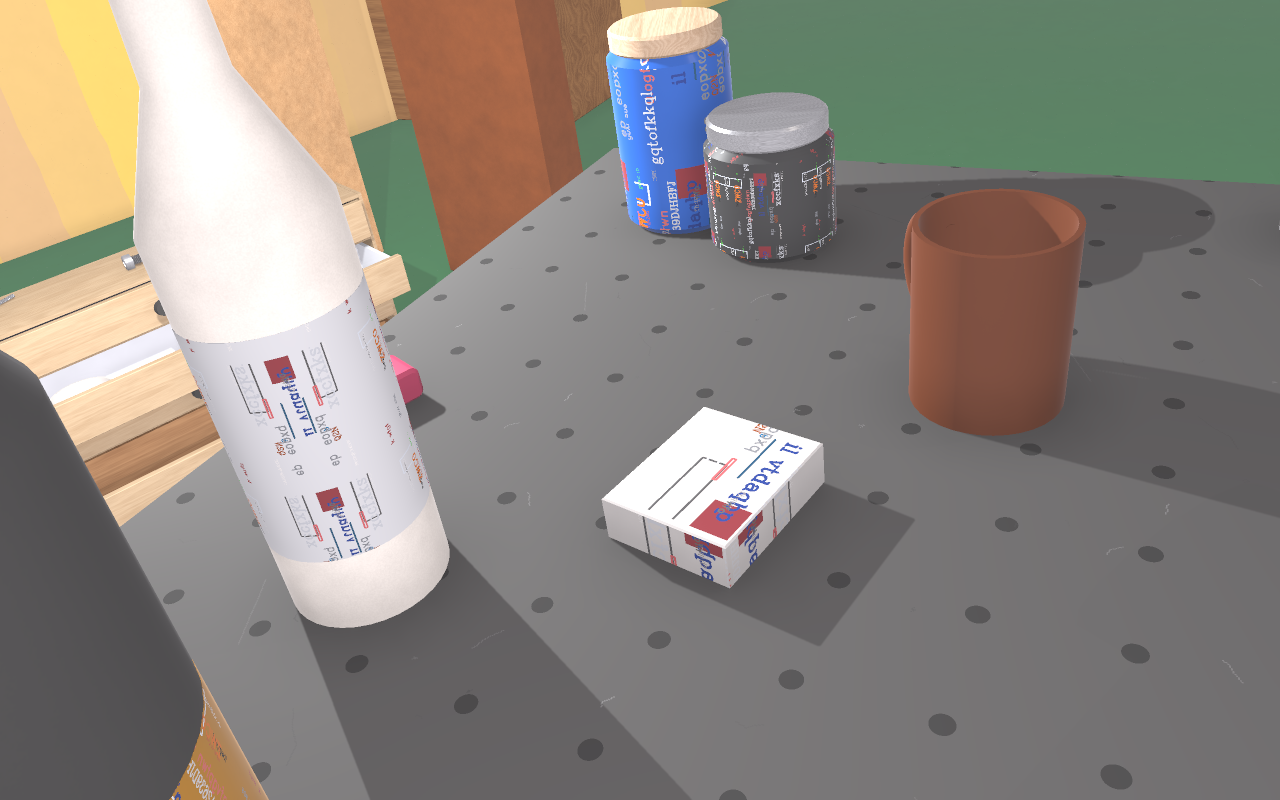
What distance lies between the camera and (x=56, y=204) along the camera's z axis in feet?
9.698

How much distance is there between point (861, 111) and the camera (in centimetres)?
303.0

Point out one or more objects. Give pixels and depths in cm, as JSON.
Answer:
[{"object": "mug", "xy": [992, 308], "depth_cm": 47.0}, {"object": "jar", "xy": [667, 111], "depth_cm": 70.2}]

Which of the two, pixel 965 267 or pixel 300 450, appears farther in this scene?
pixel 965 267

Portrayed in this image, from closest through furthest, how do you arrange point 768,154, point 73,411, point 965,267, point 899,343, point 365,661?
1. point 365,661
2. point 965,267
3. point 899,343
4. point 768,154
5. point 73,411

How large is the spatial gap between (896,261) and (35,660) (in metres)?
0.594

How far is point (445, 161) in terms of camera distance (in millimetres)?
2280

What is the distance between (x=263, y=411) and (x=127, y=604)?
206 mm

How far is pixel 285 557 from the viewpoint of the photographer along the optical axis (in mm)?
439

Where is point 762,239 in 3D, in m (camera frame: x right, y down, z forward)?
(0.083, -0.109, 0.685)

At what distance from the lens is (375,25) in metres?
3.398

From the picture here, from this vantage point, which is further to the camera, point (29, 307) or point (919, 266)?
point (29, 307)

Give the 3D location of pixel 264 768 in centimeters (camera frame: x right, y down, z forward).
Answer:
(-14.7, 14.5, 39.6)

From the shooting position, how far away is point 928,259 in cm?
48.0

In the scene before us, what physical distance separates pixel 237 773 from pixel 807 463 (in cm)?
30.3

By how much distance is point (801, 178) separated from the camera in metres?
0.662

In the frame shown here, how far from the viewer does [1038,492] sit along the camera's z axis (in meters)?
0.470

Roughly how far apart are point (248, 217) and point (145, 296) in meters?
1.428
